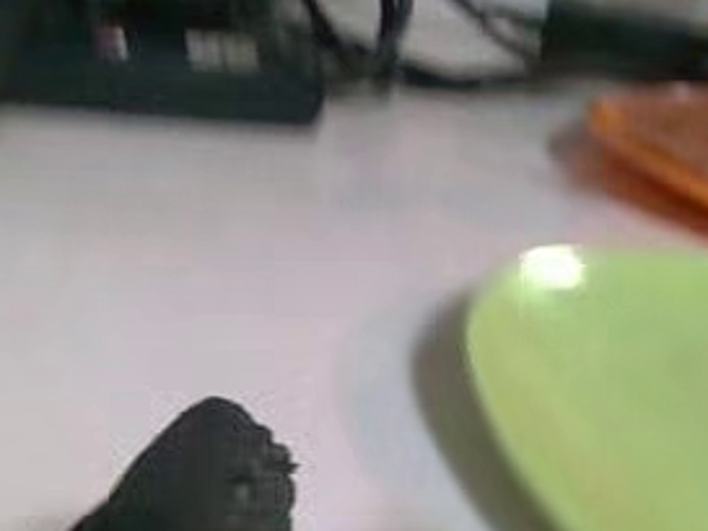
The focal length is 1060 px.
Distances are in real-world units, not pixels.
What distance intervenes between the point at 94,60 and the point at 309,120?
0.248ft

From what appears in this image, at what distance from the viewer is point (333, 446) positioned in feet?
0.67

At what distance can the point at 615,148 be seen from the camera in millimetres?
377

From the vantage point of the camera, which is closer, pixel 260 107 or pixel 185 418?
pixel 185 418

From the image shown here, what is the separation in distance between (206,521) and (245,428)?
1.8 cm

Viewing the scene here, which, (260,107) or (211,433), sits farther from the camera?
(260,107)

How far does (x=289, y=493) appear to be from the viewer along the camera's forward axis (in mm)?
102

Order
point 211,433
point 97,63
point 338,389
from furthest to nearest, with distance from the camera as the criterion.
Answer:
point 97,63 > point 338,389 > point 211,433

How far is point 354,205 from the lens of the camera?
328 mm

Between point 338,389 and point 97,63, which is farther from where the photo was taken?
point 97,63

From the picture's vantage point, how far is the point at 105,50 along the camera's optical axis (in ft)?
1.21

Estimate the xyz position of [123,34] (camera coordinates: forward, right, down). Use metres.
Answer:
(0.375, -0.077, -0.077)

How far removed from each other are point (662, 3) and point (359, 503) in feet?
1.52

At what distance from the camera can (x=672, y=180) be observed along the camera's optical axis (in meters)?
0.35

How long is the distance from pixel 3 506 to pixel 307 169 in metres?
0.20

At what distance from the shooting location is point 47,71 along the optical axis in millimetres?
364

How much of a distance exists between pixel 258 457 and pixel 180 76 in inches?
11.63

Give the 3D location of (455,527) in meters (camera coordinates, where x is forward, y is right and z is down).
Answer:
(0.184, 0.018, 0.048)

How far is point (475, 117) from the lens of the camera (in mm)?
427

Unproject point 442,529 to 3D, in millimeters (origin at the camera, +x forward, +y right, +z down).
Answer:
(183, 16, 48)

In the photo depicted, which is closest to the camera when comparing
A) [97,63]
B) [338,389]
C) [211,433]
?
[211,433]

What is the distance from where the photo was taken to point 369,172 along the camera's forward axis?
1.181 feet
